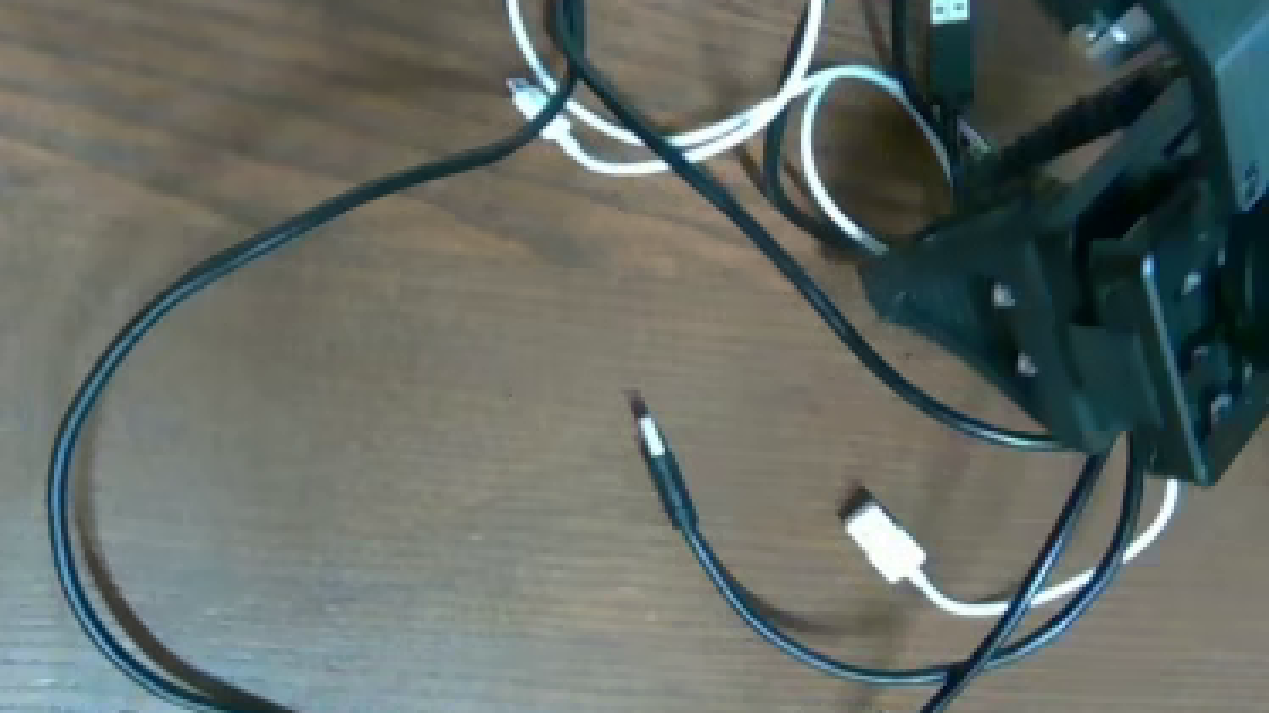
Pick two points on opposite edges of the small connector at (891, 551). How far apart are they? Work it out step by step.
True size ≈ 3.1 cm
Edge pixels: (851, 506), (914, 577)
Size in pixels = √((914 - 851)² + (577 - 506)²) = 95 px
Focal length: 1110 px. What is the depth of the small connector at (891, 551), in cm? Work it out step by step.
Distance = focal length · true size / size in pixels = 1110 · 3.1 / 95 = 36.2 cm
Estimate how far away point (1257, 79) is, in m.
0.22
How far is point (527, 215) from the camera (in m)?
0.33
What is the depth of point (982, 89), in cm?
38.1
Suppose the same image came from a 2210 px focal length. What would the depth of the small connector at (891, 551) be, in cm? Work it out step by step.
Distance = focal length · true size / size in pixels = 2210 · 3.1 / 95 = 72.1 cm
